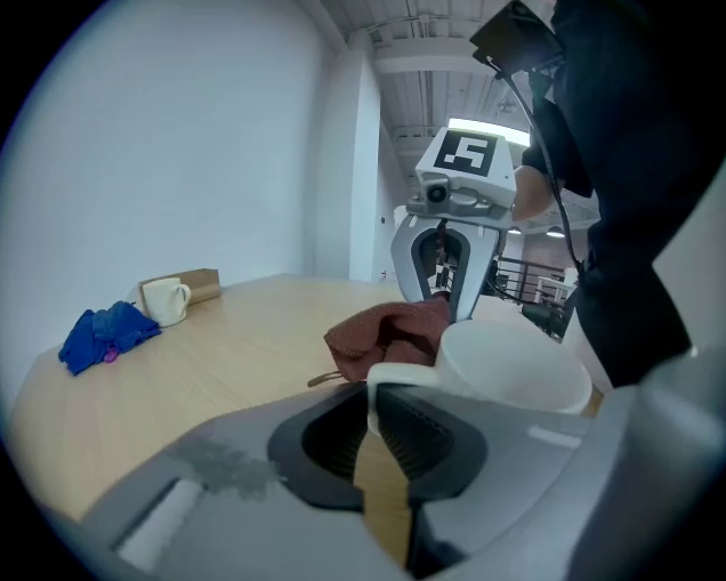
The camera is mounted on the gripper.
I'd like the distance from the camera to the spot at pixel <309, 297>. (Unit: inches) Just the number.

18.9

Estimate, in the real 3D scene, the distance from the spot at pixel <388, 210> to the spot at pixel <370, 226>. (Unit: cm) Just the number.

187.9

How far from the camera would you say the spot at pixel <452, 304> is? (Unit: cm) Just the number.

12.1

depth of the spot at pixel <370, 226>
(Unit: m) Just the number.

1.330

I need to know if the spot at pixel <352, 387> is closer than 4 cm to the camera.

no

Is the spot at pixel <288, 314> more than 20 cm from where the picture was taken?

yes

